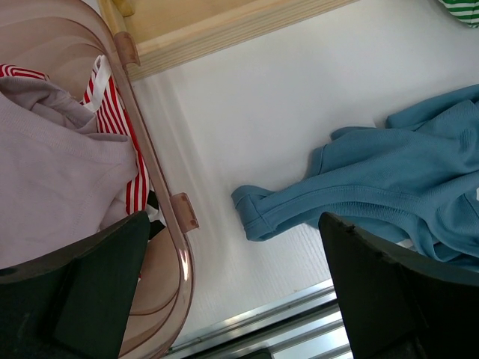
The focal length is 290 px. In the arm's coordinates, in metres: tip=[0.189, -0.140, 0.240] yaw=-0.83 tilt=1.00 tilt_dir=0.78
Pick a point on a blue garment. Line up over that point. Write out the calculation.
Blue garment: pixel (403, 179)
Going straight down, the gripper lands at: (248, 221)
Offset right in the picture ≈ 0.177 m
Offset up in the picture ≈ 0.048 m
Picture right, in the arm's axes = (cos(yaw), sin(yaw)) = (cos(-0.83), sin(-0.83)) = (0.675, -0.738)
Picture up, in the arm's axes = (-sin(yaw), cos(yaw)) = (0.738, 0.675)
Move = offset right × picture right + offset up × picture up = 0.177 × (0.675, -0.738) + 0.048 × (0.738, 0.675) = (0.155, -0.098) m
New position = tip + move = (0.189, -0.140) + (0.155, -0.098) = (0.344, -0.238) m
Length of the move = √(0.155² + (-0.098)²) = 0.183 m
Lined up before moving (within 0.02 m)? 0.183 ≥ 0.02, so no
